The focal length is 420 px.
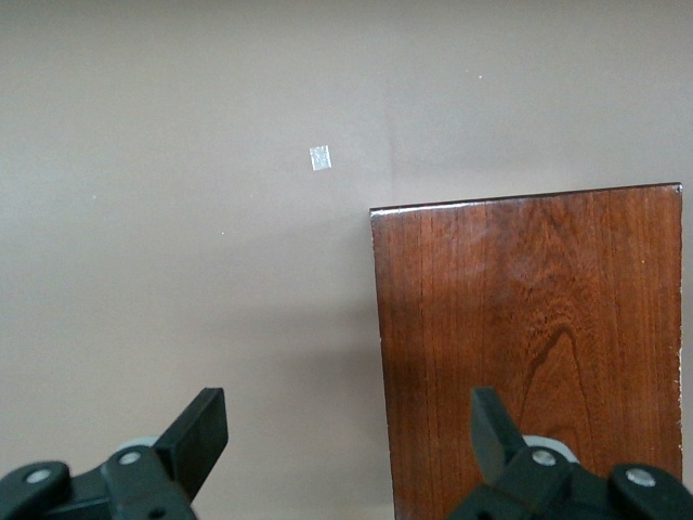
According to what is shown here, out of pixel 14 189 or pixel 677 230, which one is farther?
pixel 14 189

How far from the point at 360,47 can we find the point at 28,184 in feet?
1.610

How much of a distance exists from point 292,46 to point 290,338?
0.389m

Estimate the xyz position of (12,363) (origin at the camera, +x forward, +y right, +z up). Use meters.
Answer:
(0.609, -0.494, -0.144)

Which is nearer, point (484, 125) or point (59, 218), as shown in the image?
point (484, 125)

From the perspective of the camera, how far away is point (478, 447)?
5.37 inches

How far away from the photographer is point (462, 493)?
379 mm

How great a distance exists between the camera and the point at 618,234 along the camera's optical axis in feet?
1.139

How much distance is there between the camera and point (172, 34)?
1.790ft

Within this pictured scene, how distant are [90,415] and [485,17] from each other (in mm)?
774

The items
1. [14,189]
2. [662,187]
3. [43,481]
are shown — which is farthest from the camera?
[14,189]

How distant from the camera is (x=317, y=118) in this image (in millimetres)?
550

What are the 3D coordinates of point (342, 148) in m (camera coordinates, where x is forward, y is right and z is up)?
(0.553, -0.009, 0.152)

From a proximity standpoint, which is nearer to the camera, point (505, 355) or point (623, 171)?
point (505, 355)

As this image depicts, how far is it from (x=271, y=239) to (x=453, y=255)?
292mm

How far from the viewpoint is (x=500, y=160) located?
1.793 ft

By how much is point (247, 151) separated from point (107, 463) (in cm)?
50.1

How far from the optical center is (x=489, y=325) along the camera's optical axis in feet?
1.181

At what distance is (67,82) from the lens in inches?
22.00

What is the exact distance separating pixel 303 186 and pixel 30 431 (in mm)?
545

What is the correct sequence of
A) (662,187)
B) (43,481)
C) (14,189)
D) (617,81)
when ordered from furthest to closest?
(14,189)
(617,81)
(662,187)
(43,481)

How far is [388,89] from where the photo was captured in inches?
21.34

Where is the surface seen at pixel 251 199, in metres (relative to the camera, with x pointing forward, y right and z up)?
(0.566, -0.132, 0.087)
